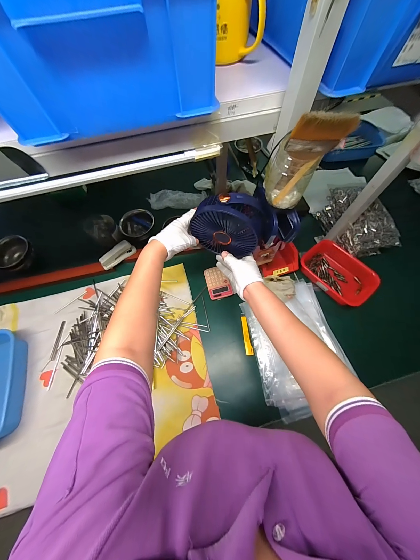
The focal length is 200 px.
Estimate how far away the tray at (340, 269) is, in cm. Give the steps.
Edges: (308, 250), (369, 298)
Real span across the line of sight ~ 25.7 cm
Span in the image = sqrt((369 - 308)**2 + (298 - 250)**2) = 78 px
Distance = focal length * real span / span in the image = 200 * 25.7 / 78 = 65.9 cm
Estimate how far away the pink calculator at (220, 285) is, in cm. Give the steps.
Edges: (213, 267), (222, 298)
Real span across the line of sight ~ 11.1 cm
Span in the image = sqrt((222 - 213)**2 + (298 - 267)**2) = 32 px
Distance = focal length * real span / span in the image = 200 * 11.1 / 32 = 69.4 cm
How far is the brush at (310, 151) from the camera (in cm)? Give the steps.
Edges: (346, 112), (272, 206)
Real span across the line of sight ~ 17.3 cm
Span in the image = sqrt((346 - 272)**2 + (206 - 112)**2) = 120 px
Distance = focal length * real span / span in the image = 200 * 17.3 / 120 = 28.8 cm
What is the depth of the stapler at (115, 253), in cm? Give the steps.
Edges: (102, 266), (134, 246)
Real span across the line of sight ~ 13.5 cm
Span in the image = sqrt((134 - 102)**2 + (266 - 246)**2) = 38 px
Distance = focal length * real span / span in the image = 200 * 13.5 / 38 = 71.1 cm
